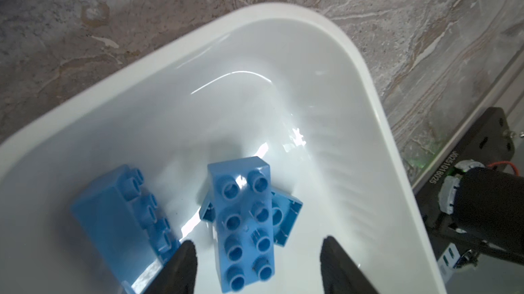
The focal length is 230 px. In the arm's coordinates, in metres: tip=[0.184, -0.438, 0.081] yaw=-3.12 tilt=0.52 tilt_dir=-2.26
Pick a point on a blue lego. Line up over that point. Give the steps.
Blue lego: at (241, 186)
Where the gripper would land: (237, 221)
Gap right in the image ≈ 0.002 m
Gap up in the image ≈ 0.017 m
Image right, in the arm's axes = (cos(yaw), sin(yaw)) = (cos(-3.12), sin(-3.12)) = (-1.000, -0.022)
Image up, in the arm's axes = (-sin(yaw), cos(yaw)) = (0.022, -1.000)
Move = gap right · image right + gap up · image up = 0.002 · (-1.000, -0.022) + 0.017 · (0.022, -1.000) = (-0.002, -0.017) m
New position = tip + move = (0.184, -0.438) + (-0.002, -0.017) = (0.182, -0.455) m
Length of the move = √((-0.002)² + (-0.017)²) = 0.017 m
Already lined up (within 0.02 m)? 0.017 < 0.02, so yes
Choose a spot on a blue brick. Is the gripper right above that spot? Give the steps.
Blue brick: at (288, 204)
Where the gripper would land: (237, 221)
Gap right in the image ≈ 0.044 m
Gap up in the image ≈ -0.009 m, after correcting for the viewing angle (in raw pixels, the point is above the landing spot)
Image right, in the arm's axes = (cos(yaw), sin(yaw)) = (cos(-3.12), sin(-3.12)) = (-1.000, -0.022)
Image up, in the arm's axes = (-sin(yaw), cos(yaw)) = (0.022, -1.000)
Move = gap right · image right + gap up · image up = 0.044 · (-1.000, -0.022) + (-0.009) · (0.022, -1.000) = (-0.044, 0.008) m
New position = tip + move = (0.184, -0.438) + (-0.044, 0.008) = (0.140, -0.430) m
Length of the move = √((-0.044)² + 0.008²) = 0.045 m
Lined up (within 0.02 m)? 0.045 ≥ 0.02, so no
